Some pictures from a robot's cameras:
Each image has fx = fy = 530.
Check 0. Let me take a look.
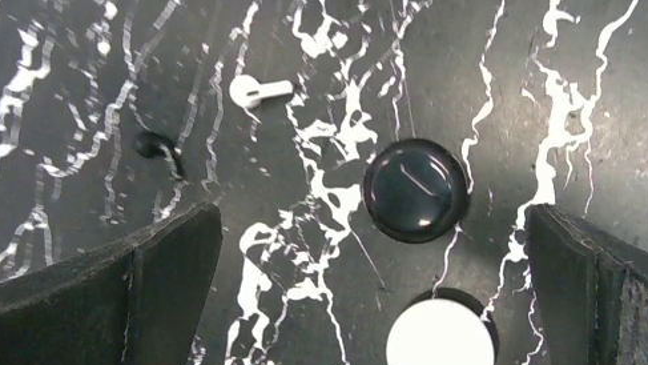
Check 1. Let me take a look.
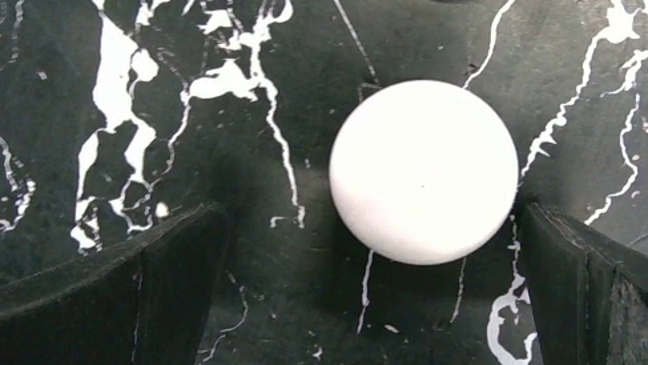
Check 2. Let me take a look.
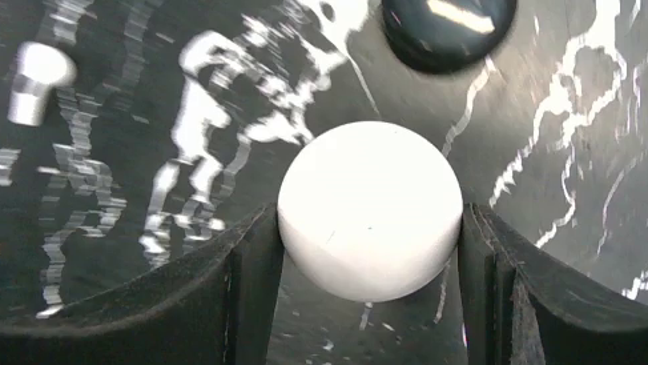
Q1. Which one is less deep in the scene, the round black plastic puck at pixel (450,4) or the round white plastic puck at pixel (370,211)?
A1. round white plastic puck

